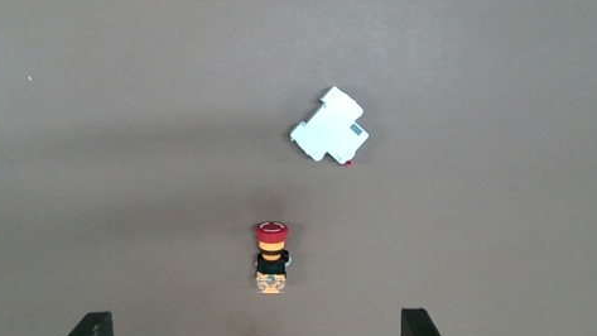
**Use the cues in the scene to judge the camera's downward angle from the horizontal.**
about 80 degrees

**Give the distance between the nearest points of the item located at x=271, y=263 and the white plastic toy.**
about 0.086 meters

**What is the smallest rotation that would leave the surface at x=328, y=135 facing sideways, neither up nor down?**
about 89 degrees

